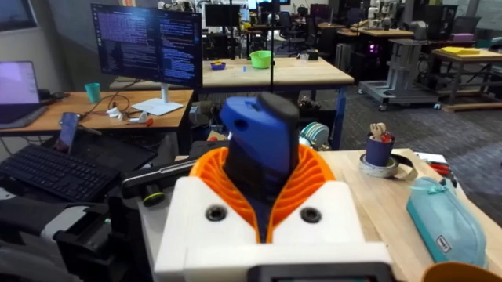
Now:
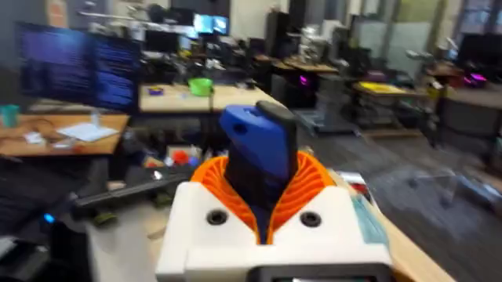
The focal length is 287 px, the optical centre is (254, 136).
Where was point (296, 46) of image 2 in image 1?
[364, 9]
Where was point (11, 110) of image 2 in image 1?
[93, 87]
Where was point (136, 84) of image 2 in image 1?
[199, 59]
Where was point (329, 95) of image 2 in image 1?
[402, 62]
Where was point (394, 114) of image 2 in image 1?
[483, 82]
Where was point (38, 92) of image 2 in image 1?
[112, 70]
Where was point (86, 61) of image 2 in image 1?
[151, 38]
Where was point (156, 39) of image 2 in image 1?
[216, 13]
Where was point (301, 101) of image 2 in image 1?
[369, 70]
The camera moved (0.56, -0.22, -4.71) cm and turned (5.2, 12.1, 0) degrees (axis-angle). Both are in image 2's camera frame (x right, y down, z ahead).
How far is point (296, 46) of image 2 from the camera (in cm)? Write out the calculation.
Match in image 1: (364, 9)
Lens distortion: small
Without the rotation = (364, 9) rotated by (-5.2, -12.1, 0) degrees = (296, 45)
Disparity in y = 45 - 46 = -1 px, too small to triangulate
Depth ~ 503.3 cm
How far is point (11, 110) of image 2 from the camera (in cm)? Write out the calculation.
Match in image 1: (93, 87)
Lens distortion: small
Without the rotation = (93, 87) rotated by (-5.2, -12.1, 0) degrees = (4, 108)
Disparity in x = 4 - 11 = -7 px, too small to triangulate
Depth ~ 152.3 cm
